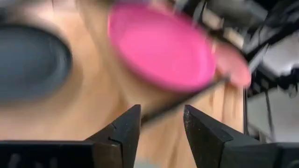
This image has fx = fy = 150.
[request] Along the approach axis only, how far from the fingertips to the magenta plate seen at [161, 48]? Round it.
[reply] Along the tool axis, the magenta plate seen at [161, 48] sits beyond the tool tip by 20 centimeters.
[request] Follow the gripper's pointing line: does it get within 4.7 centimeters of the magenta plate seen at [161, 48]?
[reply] yep
